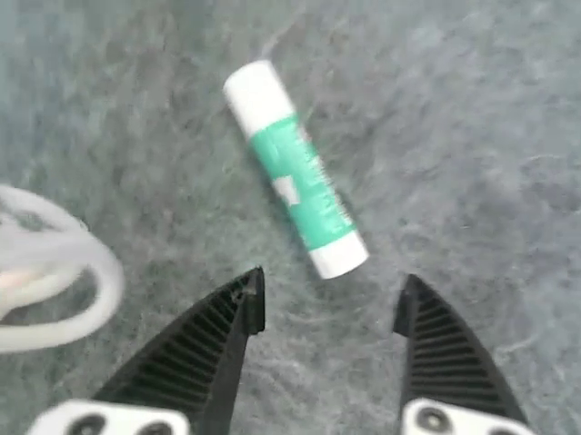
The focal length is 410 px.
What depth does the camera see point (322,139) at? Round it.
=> about 7in
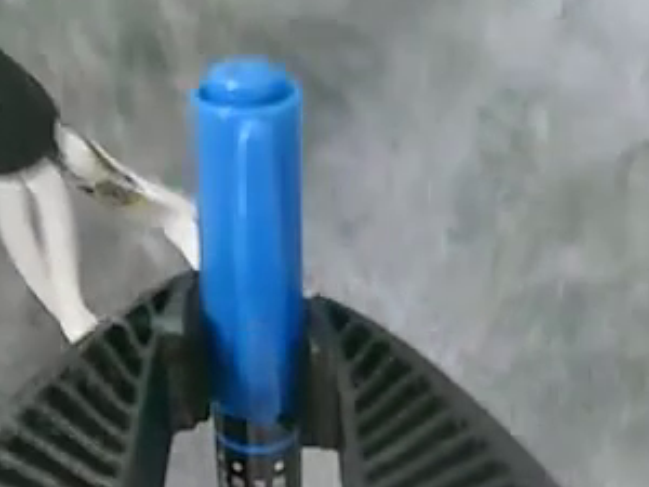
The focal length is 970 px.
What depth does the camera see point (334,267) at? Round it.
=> about 9in
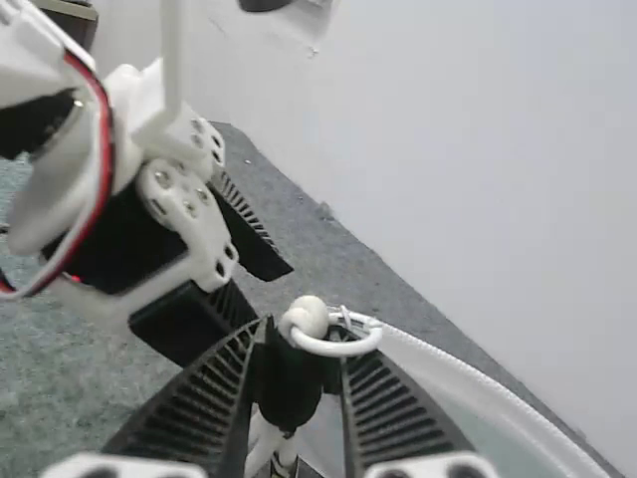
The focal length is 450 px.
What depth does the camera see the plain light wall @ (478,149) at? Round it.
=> about 19in
